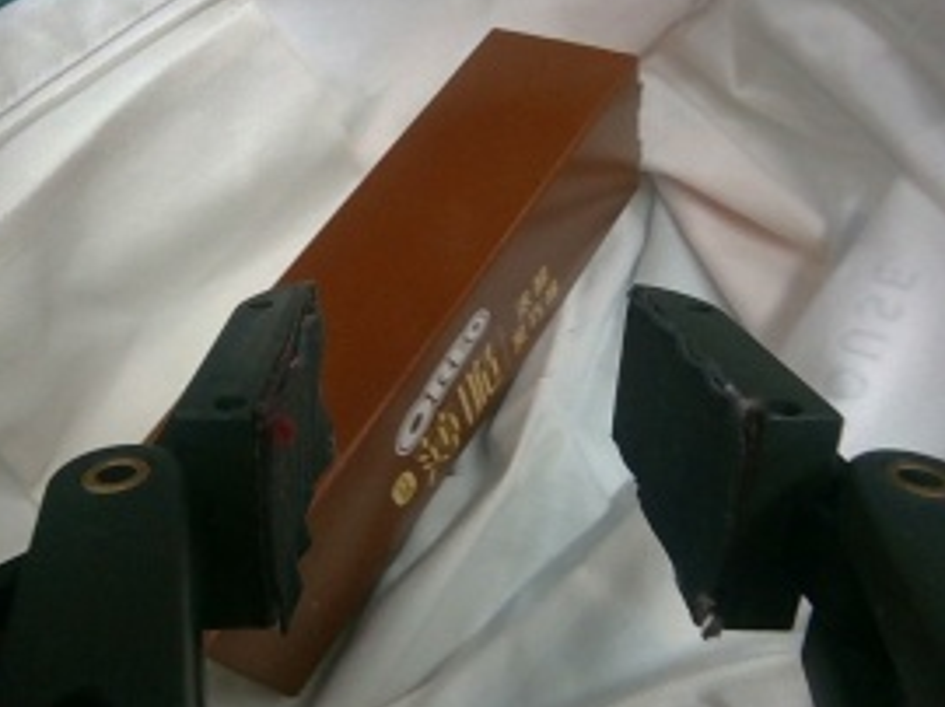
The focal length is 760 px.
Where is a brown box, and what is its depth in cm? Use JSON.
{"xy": [446, 260], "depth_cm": 18.7}
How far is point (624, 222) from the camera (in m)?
0.26
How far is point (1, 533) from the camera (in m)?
0.22
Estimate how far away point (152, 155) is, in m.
0.23
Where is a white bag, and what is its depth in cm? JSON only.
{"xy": [106, 148], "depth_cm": 22.0}
